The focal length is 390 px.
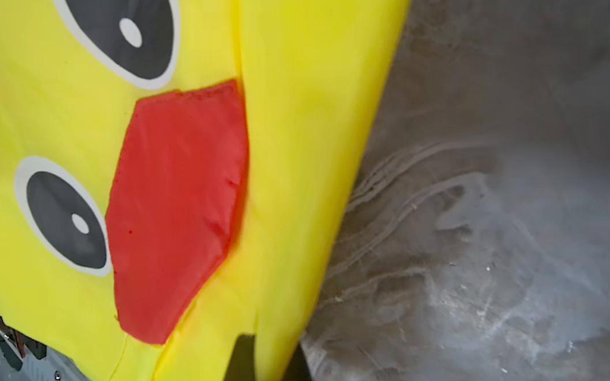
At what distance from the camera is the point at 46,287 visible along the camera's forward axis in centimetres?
20.5

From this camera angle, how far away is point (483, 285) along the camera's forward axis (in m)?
0.182

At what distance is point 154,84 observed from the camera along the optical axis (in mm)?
122

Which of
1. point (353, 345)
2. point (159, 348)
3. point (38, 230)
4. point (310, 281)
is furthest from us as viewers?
point (353, 345)

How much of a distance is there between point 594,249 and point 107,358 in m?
0.219

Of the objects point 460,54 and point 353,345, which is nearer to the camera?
point 460,54

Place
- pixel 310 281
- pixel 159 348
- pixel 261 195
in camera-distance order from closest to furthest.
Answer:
pixel 310 281 → pixel 261 195 → pixel 159 348

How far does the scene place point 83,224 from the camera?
0.175m

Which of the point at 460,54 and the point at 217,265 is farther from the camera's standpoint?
the point at 460,54

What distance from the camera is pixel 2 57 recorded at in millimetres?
134

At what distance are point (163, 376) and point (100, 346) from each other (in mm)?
55

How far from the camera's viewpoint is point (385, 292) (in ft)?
0.676

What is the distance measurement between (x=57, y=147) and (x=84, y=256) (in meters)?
0.056

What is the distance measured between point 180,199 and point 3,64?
0.298 ft

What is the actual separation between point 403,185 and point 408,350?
0.076 m

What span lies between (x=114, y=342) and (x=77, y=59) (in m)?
0.130

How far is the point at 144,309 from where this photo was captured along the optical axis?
0.455 ft

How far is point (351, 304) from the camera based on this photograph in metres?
0.217

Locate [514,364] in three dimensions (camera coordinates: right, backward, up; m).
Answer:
(0.087, -0.183, -0.066)

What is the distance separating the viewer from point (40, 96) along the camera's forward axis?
0.139 metres

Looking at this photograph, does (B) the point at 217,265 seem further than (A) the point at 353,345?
No

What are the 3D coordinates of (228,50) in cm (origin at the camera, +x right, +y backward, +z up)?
(-2.1, -9.9, 3.5)

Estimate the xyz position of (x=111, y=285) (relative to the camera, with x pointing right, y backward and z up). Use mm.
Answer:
(-92, -183, -41)
